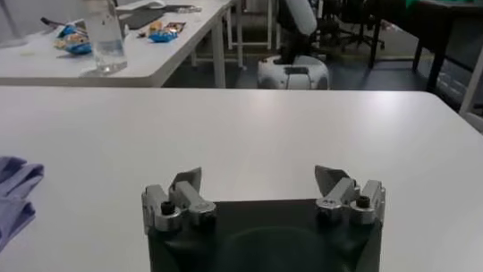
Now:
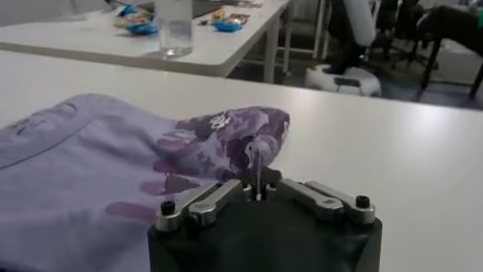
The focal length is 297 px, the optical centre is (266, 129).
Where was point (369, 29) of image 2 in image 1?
[310, 20]
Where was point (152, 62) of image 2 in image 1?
[90, 80]
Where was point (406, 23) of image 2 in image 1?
[350, 8]
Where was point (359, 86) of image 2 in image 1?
[307, 73]
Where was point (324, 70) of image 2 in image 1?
[274, 61]
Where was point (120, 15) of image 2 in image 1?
[60, 36]
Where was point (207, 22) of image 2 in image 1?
[145, 34]
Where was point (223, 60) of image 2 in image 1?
[152, 72]
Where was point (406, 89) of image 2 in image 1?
[355, 69]
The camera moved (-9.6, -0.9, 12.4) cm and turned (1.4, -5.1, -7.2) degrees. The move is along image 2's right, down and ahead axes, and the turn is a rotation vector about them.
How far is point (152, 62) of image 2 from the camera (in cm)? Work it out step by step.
Match in image 1: (90, 80)
Lens distortion: small
Without the rotation = (90, 80) rotated by (-1.4, 5.1, 7.2) degrees = (131, 71)
Disparity in x = 131 - 152 = -21 px
Pixels from centre = 131 - 266 = -135 px
Depth = (focal length * move right - pixels from centre * move ahead) / disparity = (297 * (-9.6) - (-135) * 12.4) / (-21) = (-2851.2 - (-1674)) / (-21) = -1177.2 / (-21) = 56.1 cm
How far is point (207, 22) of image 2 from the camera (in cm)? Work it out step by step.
Match in image 1: (145, 34)
Lens distortion: small
Without the rotation = (145, 34) rotated by (-1.4, 5.1, 7.2) degrees = (187, 32)
Disparity in x = 187 - 207 = -20 px
Pixels from centre = 187 - 266 = -79 px
Depth = (focal length * move right - pixels from centre * move ahead) / disparity = (297 * (-9.6) - (-79) * 12.4) / (-20) = (-2851.2 - (-979.6)) / (-20) = -1871.6 / (-20) = 93.6 cm
